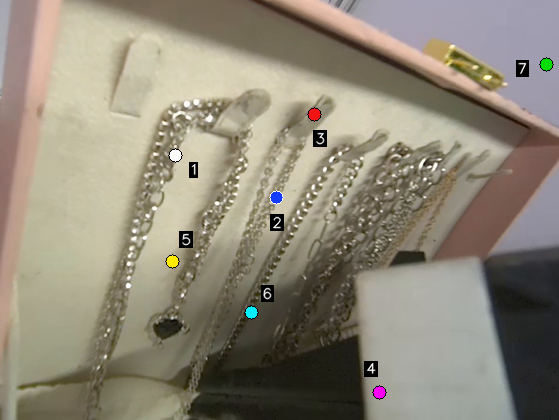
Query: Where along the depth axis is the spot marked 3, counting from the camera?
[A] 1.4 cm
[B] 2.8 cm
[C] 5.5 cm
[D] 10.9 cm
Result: D
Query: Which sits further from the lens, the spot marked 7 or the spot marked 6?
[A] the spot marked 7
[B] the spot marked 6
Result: A
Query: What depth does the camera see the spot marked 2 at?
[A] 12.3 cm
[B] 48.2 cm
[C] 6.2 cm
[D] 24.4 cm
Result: A
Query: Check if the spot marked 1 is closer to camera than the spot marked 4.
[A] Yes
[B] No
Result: B
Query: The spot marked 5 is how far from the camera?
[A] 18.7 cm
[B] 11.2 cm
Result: B
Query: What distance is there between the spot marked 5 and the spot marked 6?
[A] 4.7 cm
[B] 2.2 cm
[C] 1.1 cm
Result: A
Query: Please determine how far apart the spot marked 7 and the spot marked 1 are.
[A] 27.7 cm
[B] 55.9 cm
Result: B
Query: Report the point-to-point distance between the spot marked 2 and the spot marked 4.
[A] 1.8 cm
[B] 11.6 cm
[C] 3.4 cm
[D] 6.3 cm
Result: D
